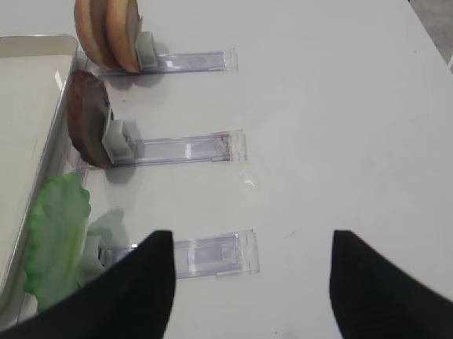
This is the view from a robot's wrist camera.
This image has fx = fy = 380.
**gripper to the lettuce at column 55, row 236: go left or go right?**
left

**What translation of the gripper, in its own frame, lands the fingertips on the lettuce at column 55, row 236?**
Left 11.9cm, then down 5.2cm, then forward 10.1cm

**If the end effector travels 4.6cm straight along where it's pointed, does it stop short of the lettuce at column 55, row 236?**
Yep

